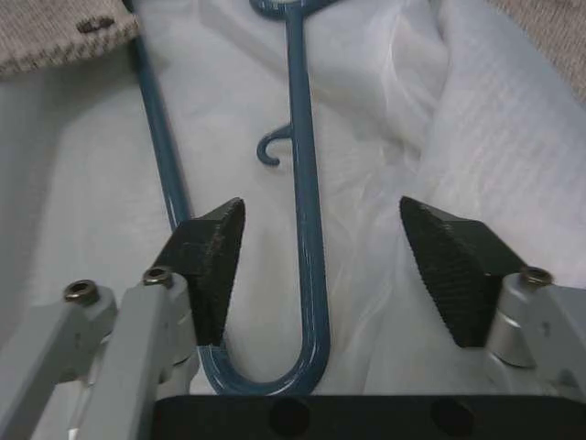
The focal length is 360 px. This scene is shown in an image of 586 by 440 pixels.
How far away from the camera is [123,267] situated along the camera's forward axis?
0.184 meters

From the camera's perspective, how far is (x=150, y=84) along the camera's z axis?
225mm

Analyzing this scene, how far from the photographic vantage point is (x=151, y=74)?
229 millimetres

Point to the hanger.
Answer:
(306, 229)
